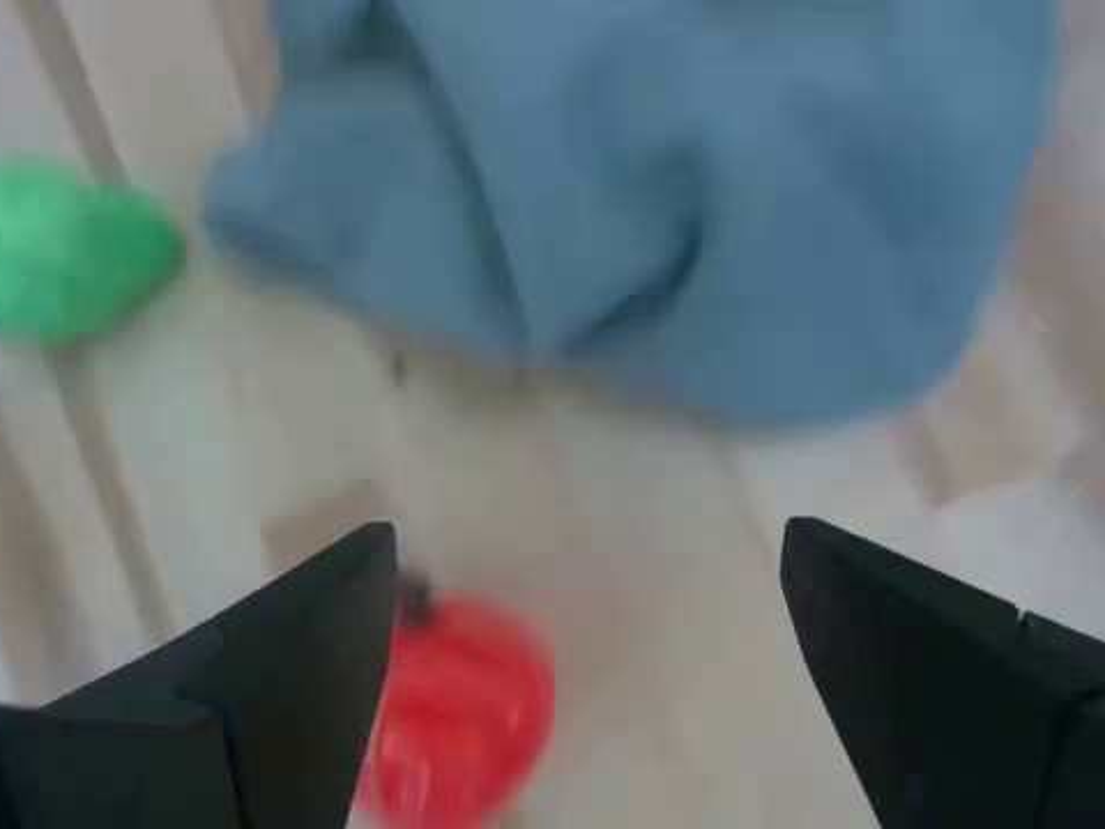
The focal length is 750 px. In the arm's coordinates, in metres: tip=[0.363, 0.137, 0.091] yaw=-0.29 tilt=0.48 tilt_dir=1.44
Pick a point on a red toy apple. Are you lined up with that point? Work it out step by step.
Red toy apple: at (463, 724)
Going straight down, the gripper lands at: (588, 525)
Error right in the picture ≈ -0.027 m
Error up in the picture ≈ -0.042 m
Picture right, in the arm's axes = (cos(yaw), sin(yaw)) = (cos(-0.29), sin(-0.29)) = (0.958, -0.286)
Picture up, in the arm's axes = (-sin(yaw), cos(yaw)) = (0.286, 0.958)
Move = error right · picture right + error up · picture up = -0.027 · (0.958, -0.286) + (-0.042) · (0.286, 0.958) = (-0.038, -0.033) m
Goal = tip + move = (0.363, 0.137) + (-0.038, -0.033) = (0.325, 0.104) m
Distance to move = √((-0.038)² + (-0.033)²) = 0.050 m
Lined up (within 0.02 m)? 0.050 ≥ 0.02, so no
